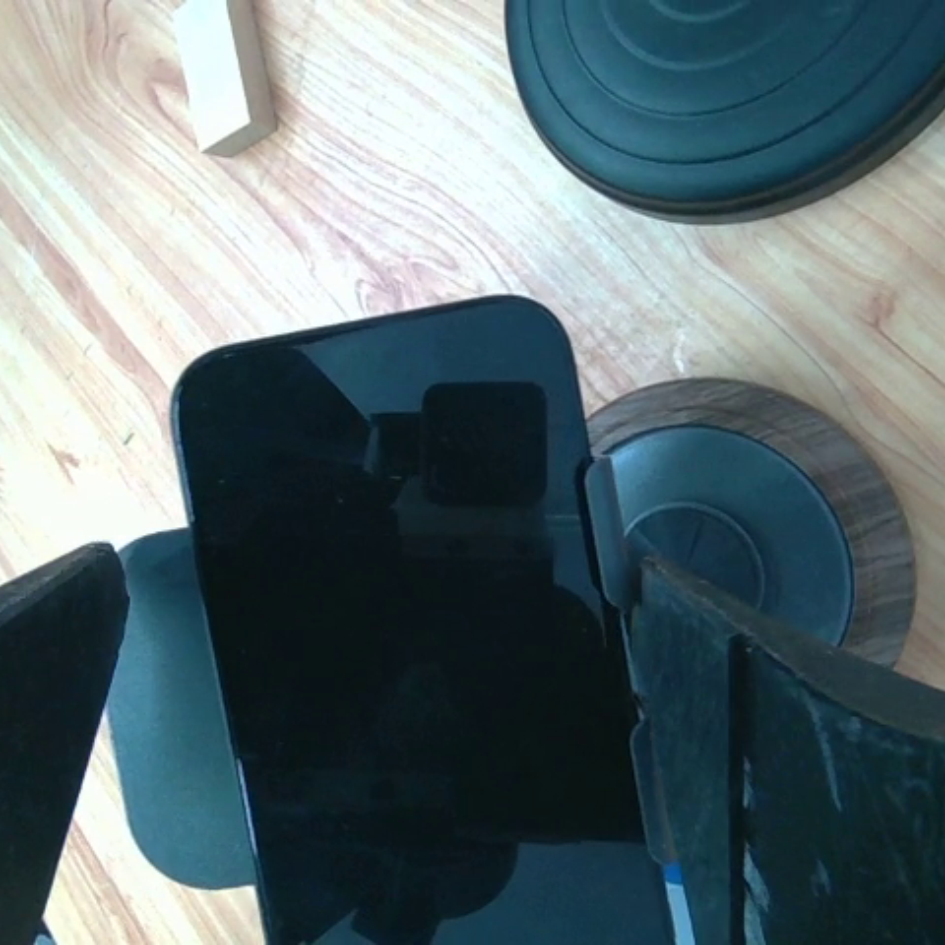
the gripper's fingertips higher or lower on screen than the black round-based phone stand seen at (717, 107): Lower.
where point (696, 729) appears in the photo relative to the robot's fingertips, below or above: Below.
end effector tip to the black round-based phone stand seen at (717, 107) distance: 0.13 metres.
